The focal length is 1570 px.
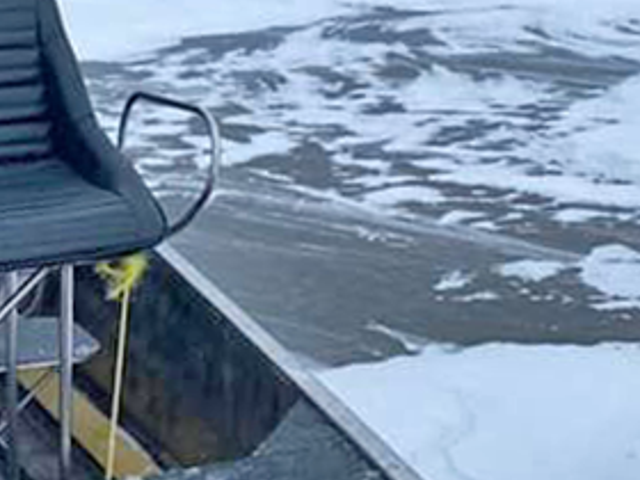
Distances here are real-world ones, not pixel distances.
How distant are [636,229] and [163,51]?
13.1 ft

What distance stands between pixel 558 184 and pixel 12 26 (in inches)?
138

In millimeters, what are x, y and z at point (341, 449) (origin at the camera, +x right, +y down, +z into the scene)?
(33, 315, 2396)

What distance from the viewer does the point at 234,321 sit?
288cm

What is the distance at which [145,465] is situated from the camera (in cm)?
313

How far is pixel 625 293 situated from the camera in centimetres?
474

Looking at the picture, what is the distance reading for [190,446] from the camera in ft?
9.88

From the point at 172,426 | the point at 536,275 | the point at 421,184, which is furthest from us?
the point at 421,184

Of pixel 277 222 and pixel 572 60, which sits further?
pixel 572 60

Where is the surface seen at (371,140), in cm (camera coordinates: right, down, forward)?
(22, -42, 663)

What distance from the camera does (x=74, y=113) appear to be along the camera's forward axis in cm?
263

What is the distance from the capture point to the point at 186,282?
3065 mm

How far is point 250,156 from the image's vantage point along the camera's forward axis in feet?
20.9

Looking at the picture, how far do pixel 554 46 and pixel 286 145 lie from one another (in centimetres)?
292

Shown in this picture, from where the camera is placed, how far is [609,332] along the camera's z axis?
4.42 m

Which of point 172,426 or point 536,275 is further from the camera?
point 536,275

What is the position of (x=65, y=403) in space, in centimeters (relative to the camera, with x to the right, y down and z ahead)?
(-42, 27, 260)

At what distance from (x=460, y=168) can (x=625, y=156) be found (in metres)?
0.73

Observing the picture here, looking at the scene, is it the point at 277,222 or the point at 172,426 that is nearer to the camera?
the point at 172,426

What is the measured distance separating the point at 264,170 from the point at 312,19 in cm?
394

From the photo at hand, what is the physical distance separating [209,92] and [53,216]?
5.35 meters

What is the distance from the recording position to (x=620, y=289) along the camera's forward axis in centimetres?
478

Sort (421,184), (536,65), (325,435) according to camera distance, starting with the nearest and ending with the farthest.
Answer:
(325,435)
(421,184)
(536,65)
